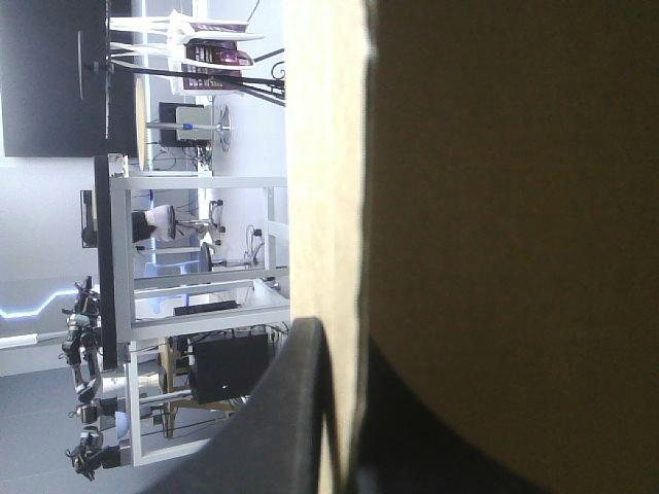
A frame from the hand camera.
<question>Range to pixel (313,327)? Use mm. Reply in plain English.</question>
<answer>Pixel (313,327) has a depth from the camera of 110 mm.</answer>
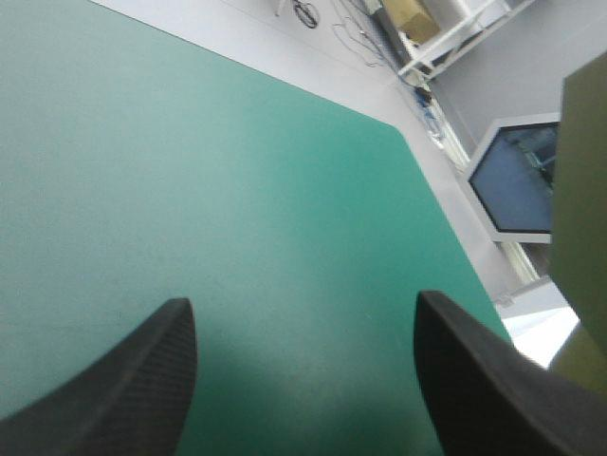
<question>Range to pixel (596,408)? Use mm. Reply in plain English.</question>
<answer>Pixel (596,408) has a depth from the camera of 68 mm.</answer>
